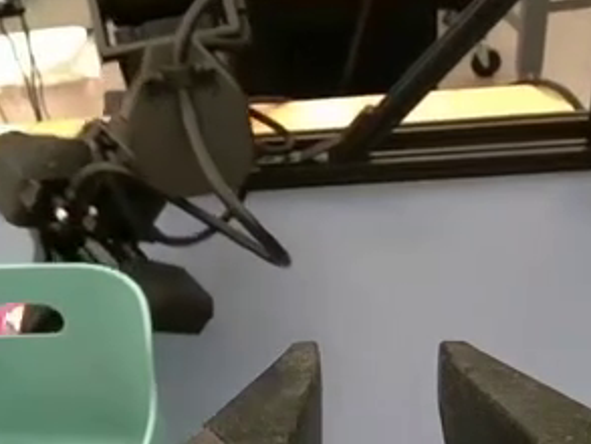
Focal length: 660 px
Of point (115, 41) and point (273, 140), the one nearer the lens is point (115, 41).
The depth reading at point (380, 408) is 370 millimeters.
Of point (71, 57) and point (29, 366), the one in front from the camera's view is point (29, 366).
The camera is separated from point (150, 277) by 376 millimeters.
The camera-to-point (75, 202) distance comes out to 359 millimeters.
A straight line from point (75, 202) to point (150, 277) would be 58 millimeters long.
